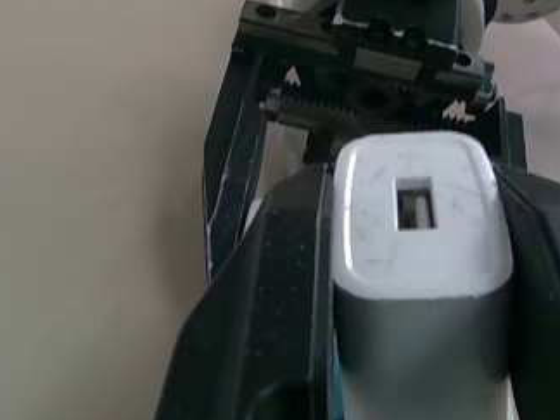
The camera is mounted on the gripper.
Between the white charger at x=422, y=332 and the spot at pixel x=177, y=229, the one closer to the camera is the white charger at x=422, y=332.
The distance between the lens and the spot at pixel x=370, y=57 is 18.9 cm.
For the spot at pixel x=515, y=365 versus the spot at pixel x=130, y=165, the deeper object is the spot at pixel x=130, y=165.
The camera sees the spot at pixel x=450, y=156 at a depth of 9.6 cm.
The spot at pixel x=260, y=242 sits 7.8 cm from the camera.
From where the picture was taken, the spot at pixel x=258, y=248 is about 7.7 cm away.
